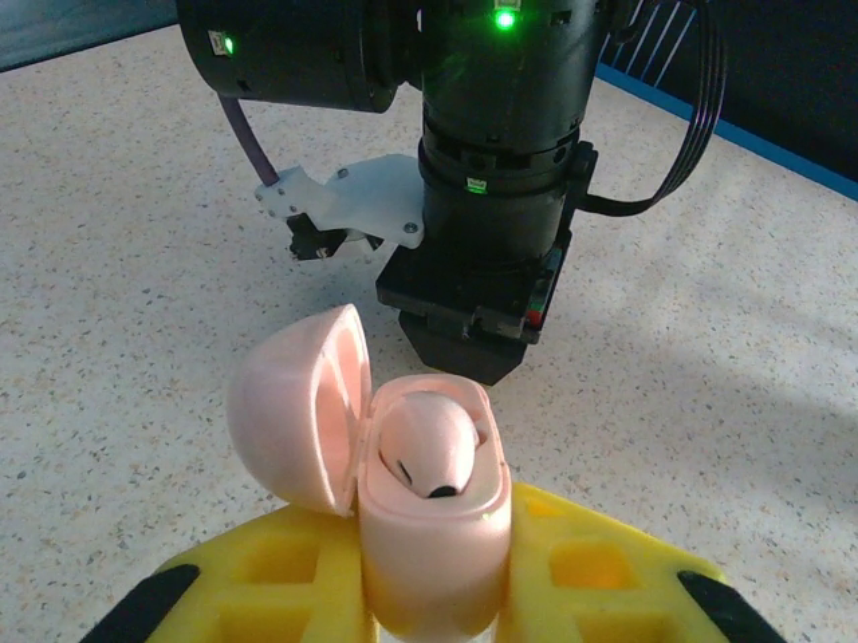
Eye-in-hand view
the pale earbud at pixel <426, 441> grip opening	0.013 metres
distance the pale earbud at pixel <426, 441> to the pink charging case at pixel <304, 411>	0.016 metres
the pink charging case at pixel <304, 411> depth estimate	0.061 metres
